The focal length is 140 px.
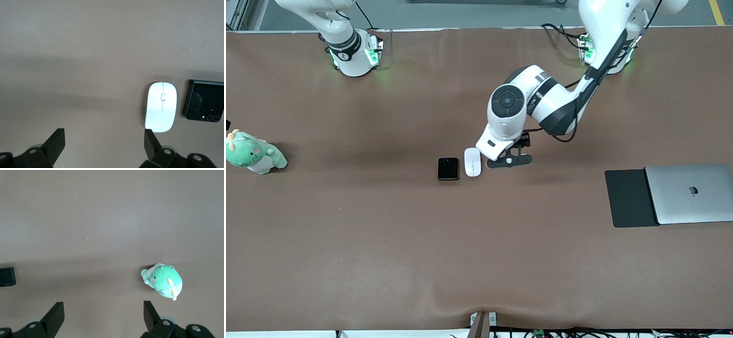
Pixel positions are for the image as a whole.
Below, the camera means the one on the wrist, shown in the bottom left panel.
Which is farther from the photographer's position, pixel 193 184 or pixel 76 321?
pixel 76 321

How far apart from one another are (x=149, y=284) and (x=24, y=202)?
0.622 meters

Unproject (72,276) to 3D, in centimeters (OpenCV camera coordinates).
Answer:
(-18.4, 9.8, 61.3)

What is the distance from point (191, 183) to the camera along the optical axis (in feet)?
1.866

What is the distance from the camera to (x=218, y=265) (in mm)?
615

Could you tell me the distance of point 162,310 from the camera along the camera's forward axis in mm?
639

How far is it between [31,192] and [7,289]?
1.476 feet

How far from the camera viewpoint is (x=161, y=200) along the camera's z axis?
57.6 cm

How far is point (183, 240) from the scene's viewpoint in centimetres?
59.9

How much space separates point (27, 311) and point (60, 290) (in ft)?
0.626

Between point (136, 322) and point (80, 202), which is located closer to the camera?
point (80, 202)

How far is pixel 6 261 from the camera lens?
0.601 meters

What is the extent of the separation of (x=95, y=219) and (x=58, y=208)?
0.165 meters

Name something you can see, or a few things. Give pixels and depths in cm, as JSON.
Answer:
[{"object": "green plush toy", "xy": [163, 281], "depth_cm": 43.8}]

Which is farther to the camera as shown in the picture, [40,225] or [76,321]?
[76,321]

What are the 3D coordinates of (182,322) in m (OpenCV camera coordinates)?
(0.337, 0.330, 0.649)

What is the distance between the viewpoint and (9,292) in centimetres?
61.9

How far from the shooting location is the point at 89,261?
60.6cm
